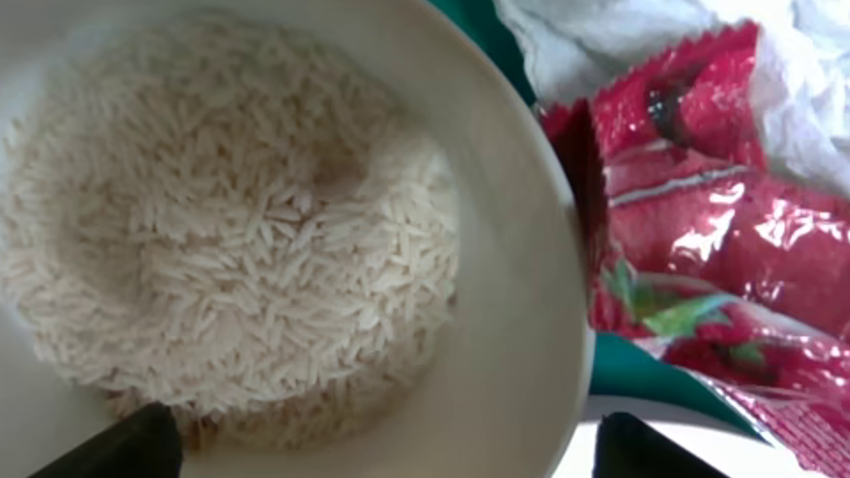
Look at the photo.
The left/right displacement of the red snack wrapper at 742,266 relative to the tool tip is two inches right.
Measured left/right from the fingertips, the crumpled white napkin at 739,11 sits two inches right.
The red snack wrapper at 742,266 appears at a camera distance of three inches.
